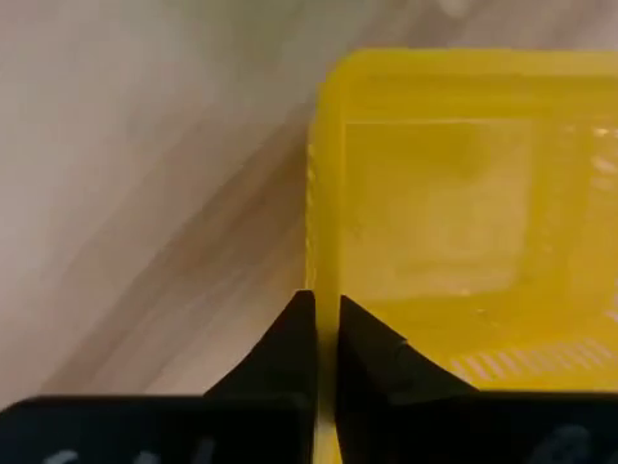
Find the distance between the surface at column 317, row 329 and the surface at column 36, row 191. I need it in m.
0.10 m

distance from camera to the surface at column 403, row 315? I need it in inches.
6 in

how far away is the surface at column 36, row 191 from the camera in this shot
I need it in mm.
125 mm

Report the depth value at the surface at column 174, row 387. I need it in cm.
15 cm

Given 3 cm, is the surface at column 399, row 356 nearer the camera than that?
no

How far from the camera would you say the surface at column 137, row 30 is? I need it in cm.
12 cm

